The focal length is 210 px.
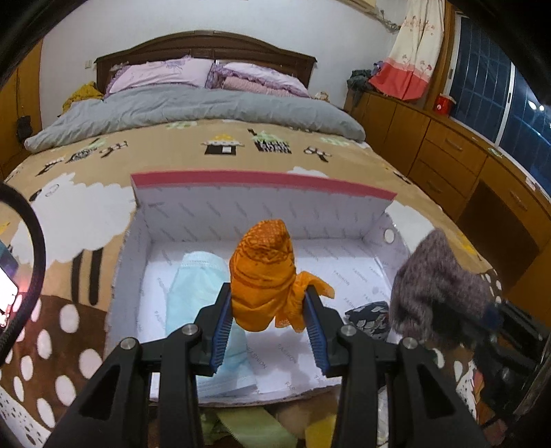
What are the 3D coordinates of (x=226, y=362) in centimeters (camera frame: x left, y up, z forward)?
(2.9, -9.2, 13.2)

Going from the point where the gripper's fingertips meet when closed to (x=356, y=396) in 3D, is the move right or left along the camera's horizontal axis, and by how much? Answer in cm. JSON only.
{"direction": "right", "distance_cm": 2.7}

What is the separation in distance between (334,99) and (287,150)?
1.88 m

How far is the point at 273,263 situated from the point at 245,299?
2.3 cm

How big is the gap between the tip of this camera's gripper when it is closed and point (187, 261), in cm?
8.6

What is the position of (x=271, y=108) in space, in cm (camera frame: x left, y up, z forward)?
(-2.0, 50.5, 73.0)

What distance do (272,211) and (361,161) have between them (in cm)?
54.3

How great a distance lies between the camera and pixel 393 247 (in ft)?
0.71

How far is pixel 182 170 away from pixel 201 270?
0.09 meters

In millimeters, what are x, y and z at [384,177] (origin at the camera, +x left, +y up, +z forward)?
(-348, 173, 539)

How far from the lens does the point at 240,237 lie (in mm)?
232

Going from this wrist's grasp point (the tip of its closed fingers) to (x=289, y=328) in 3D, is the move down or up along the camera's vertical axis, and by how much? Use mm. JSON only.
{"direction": "down", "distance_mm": 47}

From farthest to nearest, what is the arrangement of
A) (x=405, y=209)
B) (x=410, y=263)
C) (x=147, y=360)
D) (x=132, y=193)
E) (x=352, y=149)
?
(x=352, y=149)
(x=405, y=209)
(x=132, y=193)
(x=410, y=263)
(x=147, y=360)

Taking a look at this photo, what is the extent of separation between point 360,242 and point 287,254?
0.20 meters

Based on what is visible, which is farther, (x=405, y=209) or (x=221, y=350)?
(x=405, y=209)

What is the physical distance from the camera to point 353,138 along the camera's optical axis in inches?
33.22

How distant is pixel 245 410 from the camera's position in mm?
90

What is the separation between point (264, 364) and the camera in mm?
149

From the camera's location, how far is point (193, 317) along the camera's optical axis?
0.14m

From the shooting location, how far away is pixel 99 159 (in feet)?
1.27

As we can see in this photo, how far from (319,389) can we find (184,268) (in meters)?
0.14

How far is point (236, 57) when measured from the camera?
1364mm

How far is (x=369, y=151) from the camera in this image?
2.524ft

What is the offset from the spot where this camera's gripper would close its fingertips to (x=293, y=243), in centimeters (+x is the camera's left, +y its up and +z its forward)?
(-3.2, 2.5, 11.3)

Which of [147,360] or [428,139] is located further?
[428,139]

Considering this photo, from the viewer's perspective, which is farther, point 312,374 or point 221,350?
point 312,374

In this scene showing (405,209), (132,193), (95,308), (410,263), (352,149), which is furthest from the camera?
(352,149)
